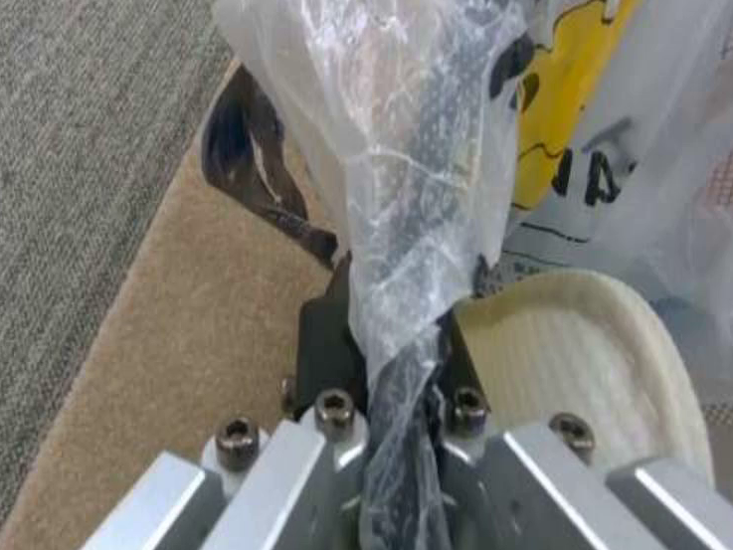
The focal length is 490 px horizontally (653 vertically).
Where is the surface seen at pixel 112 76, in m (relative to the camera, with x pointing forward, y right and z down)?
(0.436, -0.238, -0.140)

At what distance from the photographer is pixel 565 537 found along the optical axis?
7.5cm

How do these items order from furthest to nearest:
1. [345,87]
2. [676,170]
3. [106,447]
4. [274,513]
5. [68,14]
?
[68,14]
[106,447]
[676,170]
[345,87]
[274,513]

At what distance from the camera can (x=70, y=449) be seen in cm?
31.7

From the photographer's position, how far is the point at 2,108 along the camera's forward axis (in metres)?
0.399

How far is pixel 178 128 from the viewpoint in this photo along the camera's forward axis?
0.432 m

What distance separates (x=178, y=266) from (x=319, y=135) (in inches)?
12.06

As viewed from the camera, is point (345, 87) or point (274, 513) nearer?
point (274, 513)

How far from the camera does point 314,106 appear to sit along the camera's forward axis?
4.21 inches

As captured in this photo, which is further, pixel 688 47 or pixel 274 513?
pixel 688 47

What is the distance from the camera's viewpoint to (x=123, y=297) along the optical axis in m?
0.362

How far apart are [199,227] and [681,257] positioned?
0.329m

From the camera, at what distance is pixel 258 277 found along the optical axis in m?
0.395

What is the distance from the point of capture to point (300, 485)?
0.077 m

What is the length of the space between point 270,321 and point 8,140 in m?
0.258

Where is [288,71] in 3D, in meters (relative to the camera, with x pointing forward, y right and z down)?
(0.111, -0.018, -0.035)

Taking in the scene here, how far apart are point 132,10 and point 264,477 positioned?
49.9cm
